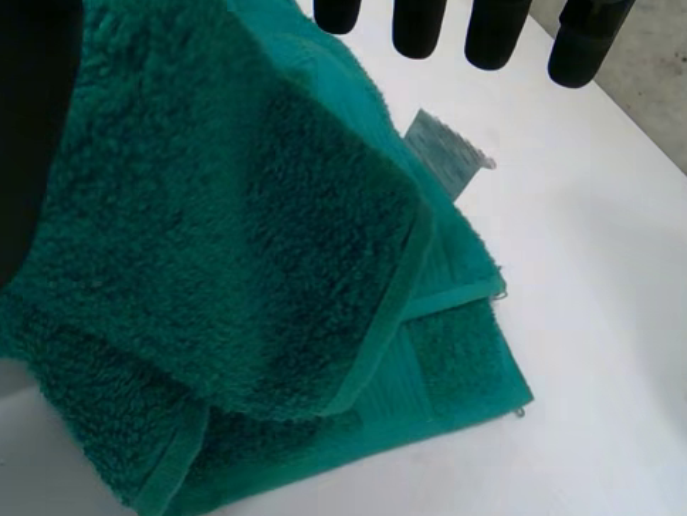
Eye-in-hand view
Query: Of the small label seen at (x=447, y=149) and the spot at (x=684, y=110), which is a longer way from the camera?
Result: spot at (x=684, y=110)
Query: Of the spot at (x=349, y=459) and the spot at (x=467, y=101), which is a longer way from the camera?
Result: spot at (x=467, y=101)
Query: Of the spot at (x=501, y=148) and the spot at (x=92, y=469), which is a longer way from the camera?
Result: spot at (x=501, y=148)
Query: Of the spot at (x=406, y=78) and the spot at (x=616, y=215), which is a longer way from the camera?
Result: spot at (x=616, y=215)
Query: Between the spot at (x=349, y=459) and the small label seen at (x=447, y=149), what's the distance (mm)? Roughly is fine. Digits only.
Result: 148
